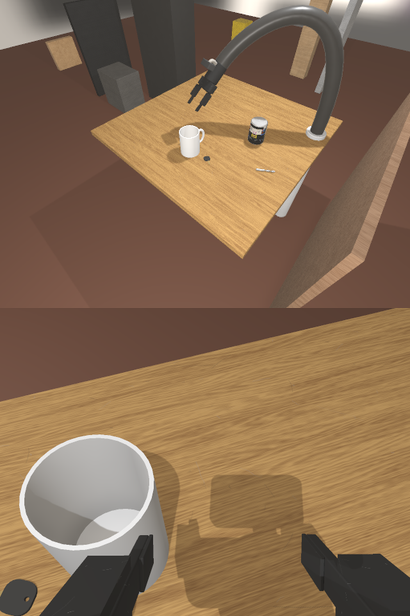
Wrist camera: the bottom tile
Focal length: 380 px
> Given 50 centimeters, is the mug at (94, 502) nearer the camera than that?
Yes.
